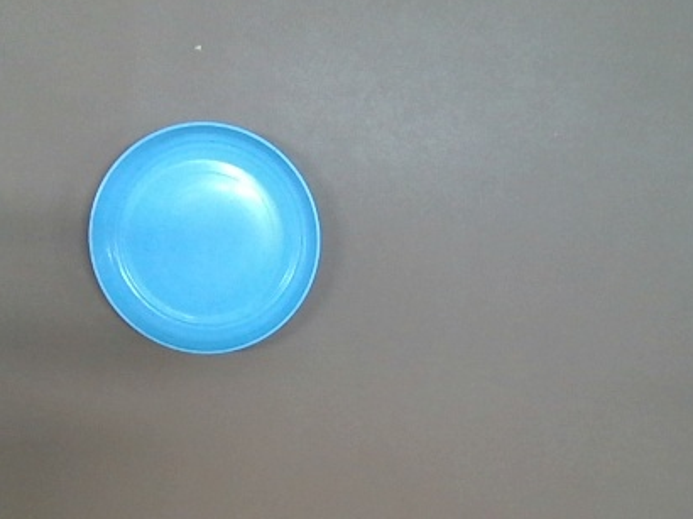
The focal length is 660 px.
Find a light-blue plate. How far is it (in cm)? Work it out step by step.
Pixel: (203, 223)
Endpoints: (88, 237), (318, 237)
Apparent span = 318 − 88 = 230 px
True span ≈ 19.7 cm
Distance from the camera = focal length × true span ÷ apparent span = 660 × 19.7 ÷ 230 = 56.5 cm
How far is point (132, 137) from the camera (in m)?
0.552
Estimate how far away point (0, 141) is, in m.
0.551
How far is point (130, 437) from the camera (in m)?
0.628
